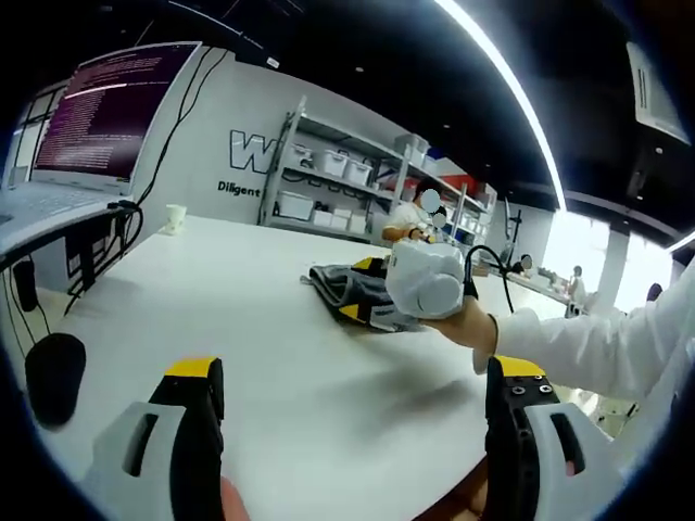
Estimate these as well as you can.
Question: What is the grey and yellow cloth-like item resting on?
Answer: The white table

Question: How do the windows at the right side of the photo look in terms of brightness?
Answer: Very bright and washed out

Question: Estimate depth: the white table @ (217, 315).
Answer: Approximately 26 centimetres.

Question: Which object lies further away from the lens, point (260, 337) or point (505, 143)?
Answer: Point (505, 143).

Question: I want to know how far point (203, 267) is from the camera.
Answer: Approximately 39 centimetres.

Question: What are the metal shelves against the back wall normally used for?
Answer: Storing bins and boxes

